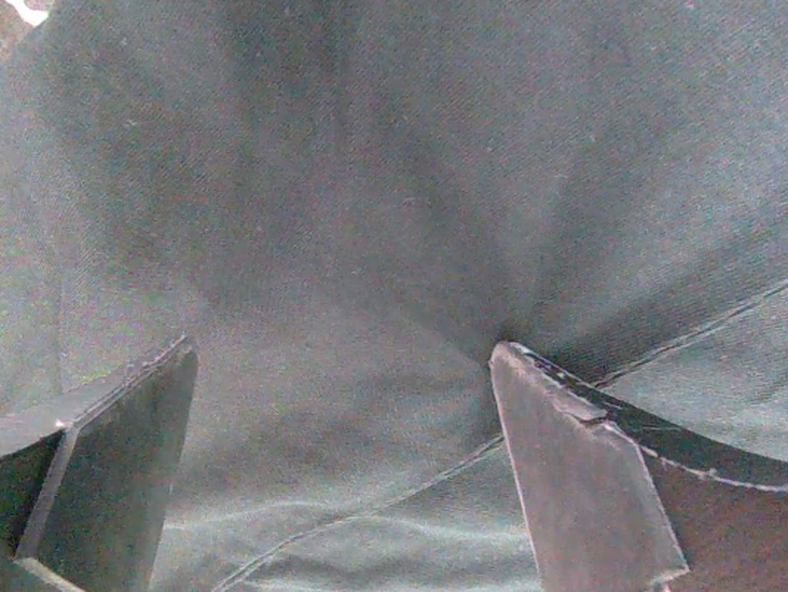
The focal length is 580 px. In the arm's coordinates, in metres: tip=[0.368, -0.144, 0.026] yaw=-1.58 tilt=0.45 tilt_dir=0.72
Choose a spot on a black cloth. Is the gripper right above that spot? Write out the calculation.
Black cloth: pixel (357, 154)
Going straight down, the gripper lands at: (348, 348)
Error right in the image ≈ 0.001 m
Error up in the image ≈ 0.051 m
Image right, in the arm's axes = (cos(yaw), sin(yaw)) = (cos(-1.58), sin(-1.58)) = (-0.009, -1.000)
Image up, in the arm's axes = (-sin(yaw), cos(yaw)) = (1.000, -0.009)
Move = error right × image right + error up × image up = 0.001 × (-0.009, -1.000) + 0.051 × (1.000, -0.009) = (0.051, -0.001) m
Target = tip + move = (0.368, -0.144) + (0.051, -0.001) = (0.419, -0.145) m
Distance to move = √(0.051² + (-0.001)²) = 0.051 m
Lined up (within 0.02 m)? 0.051 ≥ 0.02, so no
